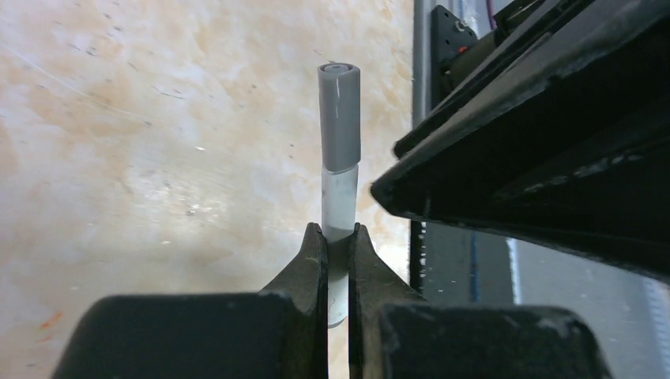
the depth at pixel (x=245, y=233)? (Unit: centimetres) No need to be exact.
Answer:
About 19cm.
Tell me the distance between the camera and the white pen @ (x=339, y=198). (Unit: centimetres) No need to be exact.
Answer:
About 11cm.
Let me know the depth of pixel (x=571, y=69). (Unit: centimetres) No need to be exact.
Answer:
About 6cm.
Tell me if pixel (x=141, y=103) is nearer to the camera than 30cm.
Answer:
Yes.
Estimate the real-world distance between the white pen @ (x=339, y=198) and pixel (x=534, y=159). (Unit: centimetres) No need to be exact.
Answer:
About 6cm.
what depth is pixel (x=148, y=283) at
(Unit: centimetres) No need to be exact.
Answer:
About 16cm.
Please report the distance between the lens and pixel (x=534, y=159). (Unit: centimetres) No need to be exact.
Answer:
About 8cm.
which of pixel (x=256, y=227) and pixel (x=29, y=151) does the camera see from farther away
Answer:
Pixel (x=256, y=227).
